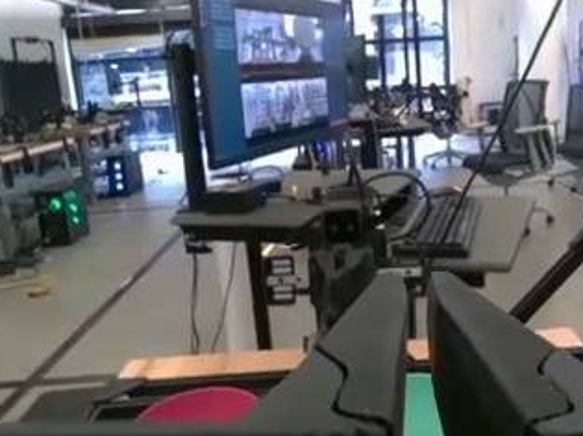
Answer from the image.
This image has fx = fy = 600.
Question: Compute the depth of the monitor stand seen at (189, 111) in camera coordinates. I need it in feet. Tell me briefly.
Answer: Along the camera's viewing axis, the monitor stand seen at (189, 111) is 4.7 ft out.

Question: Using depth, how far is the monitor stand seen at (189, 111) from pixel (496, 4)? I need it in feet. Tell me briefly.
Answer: The distance from the monitor stand seen at (189, 111) to pixel (496, 4) is 15.9 ft.

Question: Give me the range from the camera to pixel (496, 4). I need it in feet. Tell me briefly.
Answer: Relative to the camera, pixel (496, 4) sits at a depth of 17.7 ft.

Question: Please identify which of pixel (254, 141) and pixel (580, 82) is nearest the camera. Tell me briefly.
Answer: Out of pixel (254, 141) and pixel (580, 82), closest to the camera is pixel (254, 141).

